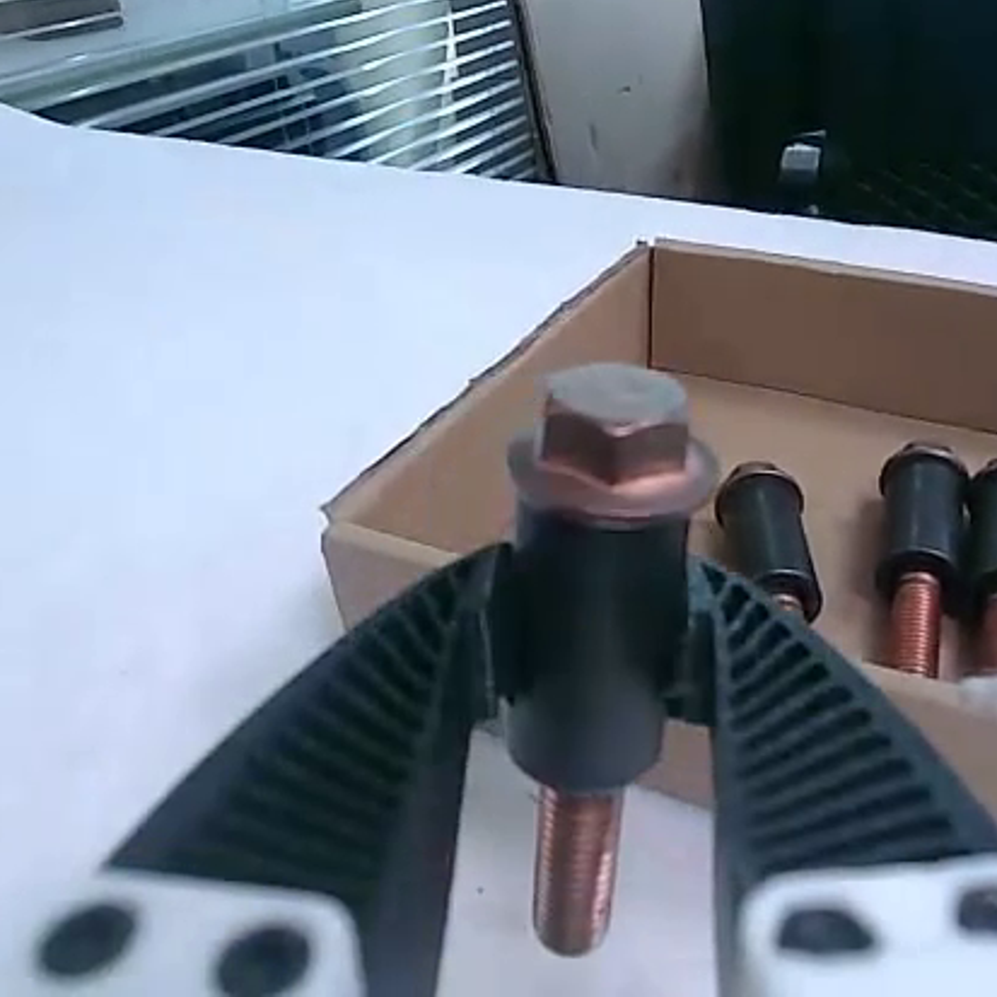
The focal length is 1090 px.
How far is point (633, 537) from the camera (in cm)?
11.1
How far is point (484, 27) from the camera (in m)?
1.120
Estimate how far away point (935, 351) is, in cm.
28.4
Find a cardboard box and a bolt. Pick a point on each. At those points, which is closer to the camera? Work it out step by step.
Cardboard box: at (817, 368), depth ≈ 30.5 cm
Bolt: at (925, 479), depth ≈ 24.4 cm
Depths: 24.4 < 30.5
Closer: bolt
